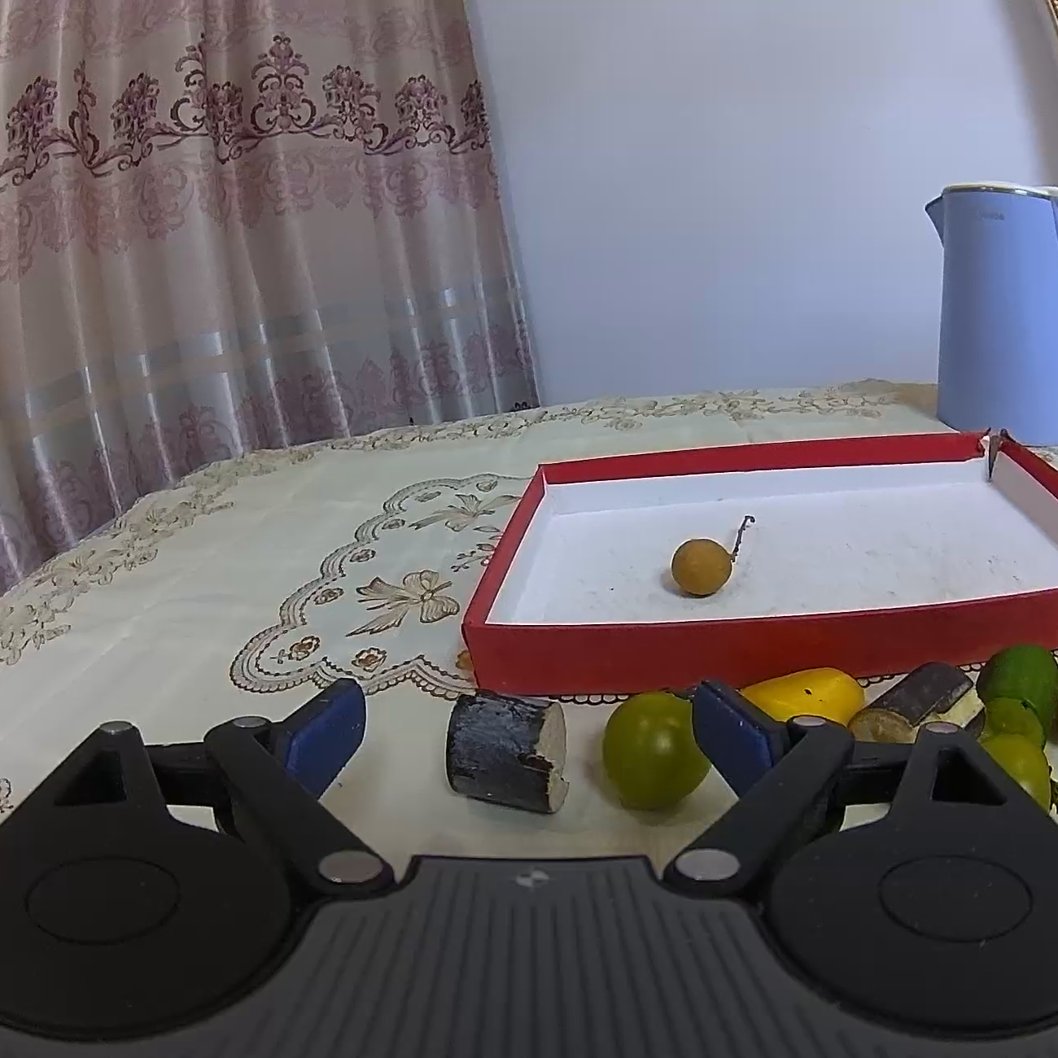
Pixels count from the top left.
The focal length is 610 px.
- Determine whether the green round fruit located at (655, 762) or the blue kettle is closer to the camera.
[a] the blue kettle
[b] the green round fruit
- [b]
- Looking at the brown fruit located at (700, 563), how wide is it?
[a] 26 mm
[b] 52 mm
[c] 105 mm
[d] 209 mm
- [a]
